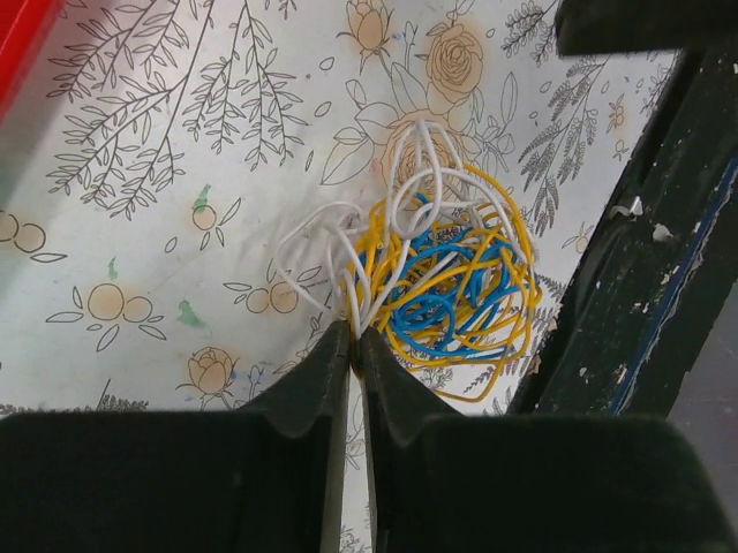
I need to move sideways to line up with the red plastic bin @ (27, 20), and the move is 2.9 in left.
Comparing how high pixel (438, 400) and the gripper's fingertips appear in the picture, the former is lower.
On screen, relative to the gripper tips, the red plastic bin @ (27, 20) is higher.
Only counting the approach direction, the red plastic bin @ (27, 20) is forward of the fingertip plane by 1.1 in.
